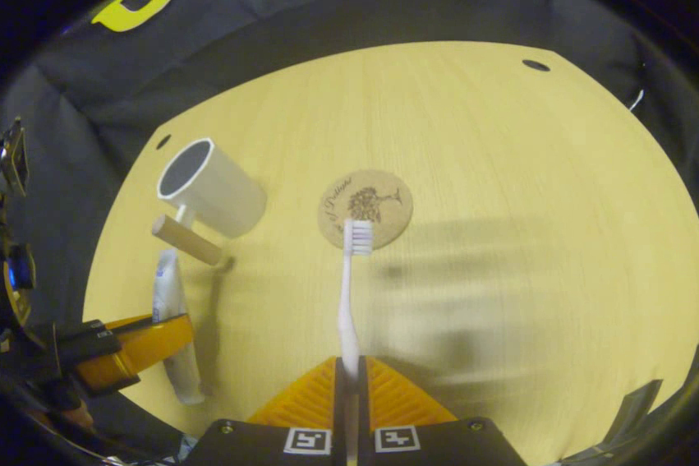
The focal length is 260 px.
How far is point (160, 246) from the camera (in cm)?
33.4
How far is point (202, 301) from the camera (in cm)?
26.8
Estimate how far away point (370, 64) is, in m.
0.376
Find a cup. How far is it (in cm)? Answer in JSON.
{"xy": [208, 188], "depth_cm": 21.3}
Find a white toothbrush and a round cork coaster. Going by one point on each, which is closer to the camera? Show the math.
White toothbrush: pixel (358, 232), depth ~ 15.3 cm
Round cork coaster: pixel (369, 195), depth ~ 26.0 cm
Depths: 15.3 < 26.0
Closer to the camera: white toothbrush
